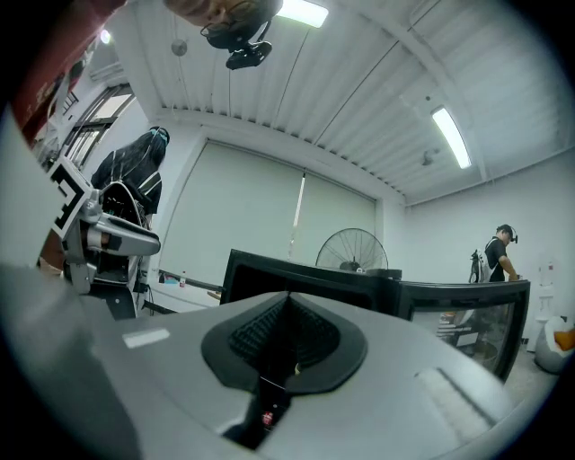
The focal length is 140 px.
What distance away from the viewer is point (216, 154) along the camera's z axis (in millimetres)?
1999

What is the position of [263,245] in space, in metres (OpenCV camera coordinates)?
(-0.422, 0.240, 2.047)

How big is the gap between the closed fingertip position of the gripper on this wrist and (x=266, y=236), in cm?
200.8

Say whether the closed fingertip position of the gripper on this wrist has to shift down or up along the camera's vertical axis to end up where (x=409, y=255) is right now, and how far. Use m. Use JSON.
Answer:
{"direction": "down", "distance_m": 0.557}

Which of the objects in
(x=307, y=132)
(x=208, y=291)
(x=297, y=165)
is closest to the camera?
(x=208, y=291)

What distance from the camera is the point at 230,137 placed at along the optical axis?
1946 mm

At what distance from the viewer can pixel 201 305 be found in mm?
1426

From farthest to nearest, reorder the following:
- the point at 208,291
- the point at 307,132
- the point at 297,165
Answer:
the point at 297,165 > the point at 307,132 > the point at 208,291

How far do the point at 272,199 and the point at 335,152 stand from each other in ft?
4.907

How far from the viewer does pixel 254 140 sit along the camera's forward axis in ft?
6.503

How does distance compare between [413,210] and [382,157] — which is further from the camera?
[413,210]

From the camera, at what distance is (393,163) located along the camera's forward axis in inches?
83.92

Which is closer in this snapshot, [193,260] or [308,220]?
[193,260]

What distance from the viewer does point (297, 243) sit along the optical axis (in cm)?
221.6

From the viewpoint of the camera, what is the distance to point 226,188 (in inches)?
78.22

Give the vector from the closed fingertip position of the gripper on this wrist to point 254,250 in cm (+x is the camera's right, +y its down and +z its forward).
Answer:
(-54.4, 25.1, 189.3)

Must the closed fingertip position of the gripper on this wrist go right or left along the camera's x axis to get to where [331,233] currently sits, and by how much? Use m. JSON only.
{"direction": "right", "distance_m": 0.734}

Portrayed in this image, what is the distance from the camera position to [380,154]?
2.016m

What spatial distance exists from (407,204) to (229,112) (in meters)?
4.348

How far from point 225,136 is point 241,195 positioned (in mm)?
1117

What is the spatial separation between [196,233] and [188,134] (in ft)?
5.659

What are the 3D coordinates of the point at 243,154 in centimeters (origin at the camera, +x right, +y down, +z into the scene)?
(-84.5, -133.3, 213.3)

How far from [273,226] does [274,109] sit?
183.7cm

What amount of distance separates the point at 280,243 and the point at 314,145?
1.869 metres

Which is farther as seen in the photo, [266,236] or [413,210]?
[413,210]

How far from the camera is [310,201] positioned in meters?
2.387

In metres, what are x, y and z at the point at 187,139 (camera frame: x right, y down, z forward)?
(-1.741, -1.516, 1.705)
